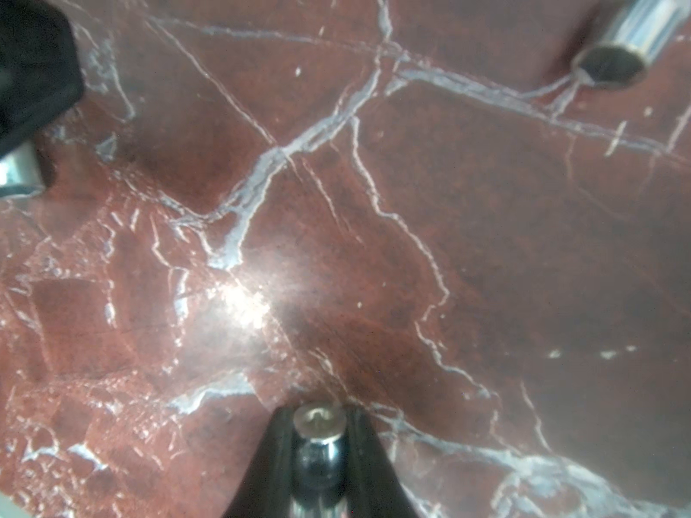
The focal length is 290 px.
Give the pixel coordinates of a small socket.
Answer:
(318,421)

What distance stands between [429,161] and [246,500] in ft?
0.31

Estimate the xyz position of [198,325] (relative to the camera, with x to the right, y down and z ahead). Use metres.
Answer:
(-0.055, 0.023, 0.103)

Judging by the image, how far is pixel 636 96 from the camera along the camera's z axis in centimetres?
8.7

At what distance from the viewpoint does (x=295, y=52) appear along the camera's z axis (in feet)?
0.30

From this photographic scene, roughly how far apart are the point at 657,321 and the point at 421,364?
6.6 centimetres

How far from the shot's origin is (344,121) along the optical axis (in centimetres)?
9.3

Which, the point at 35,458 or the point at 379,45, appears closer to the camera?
the point at 379,45

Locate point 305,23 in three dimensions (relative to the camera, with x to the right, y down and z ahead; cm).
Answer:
(-1.3, -6.9, 8.9)

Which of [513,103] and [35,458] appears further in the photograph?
[35,458]

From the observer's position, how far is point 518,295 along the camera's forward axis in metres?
0.10

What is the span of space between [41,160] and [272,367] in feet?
0.39

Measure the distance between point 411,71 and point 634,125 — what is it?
0.203ft

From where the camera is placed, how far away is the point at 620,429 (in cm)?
9.9

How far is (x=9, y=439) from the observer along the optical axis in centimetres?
11.2

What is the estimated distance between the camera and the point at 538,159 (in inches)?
3.60

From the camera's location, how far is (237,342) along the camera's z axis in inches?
4.08
